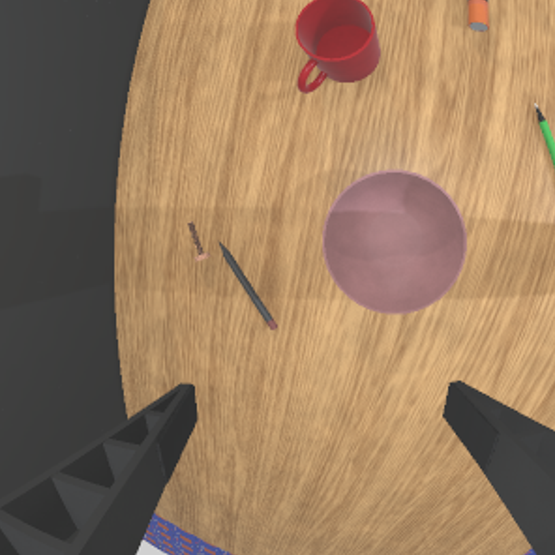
Question: Please report the distance between the fingertips and the bowl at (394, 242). Report lengths in cm. Round it. Just the number.
Answer: 31

Question: Please report the distance between the fingertips and the battery. Report lengths in cm. Round it. Just the number.
Answer: 43

Question: Please report the distance between the fingertips and point (422, 224). Report lengths in cm. Round it. Just the number.
Answer: 32

Question: Please report the distance between the fingertips and the marker at (248, 287). Report lengths in cm. Round it. Just the number.
Answer: 36

Question: Please report the distance between the fingertips and the marker at (554, 154). Report lengths in cm. Round it. Just the number.
Answer: 39

Question: Please report the distance between the fingertips and the mug. Report lengths in cm. Round it. Just the number.
Answer: 41

Question: What's the distance to point (525, 278) from the camera position, in cm? Round it. Just the number.
Answer: 34

Question: Which side of the fingers is point (492, 267) on, and how far over, in cm? Round it. Just the number. Count left as positive.
Answer: -23

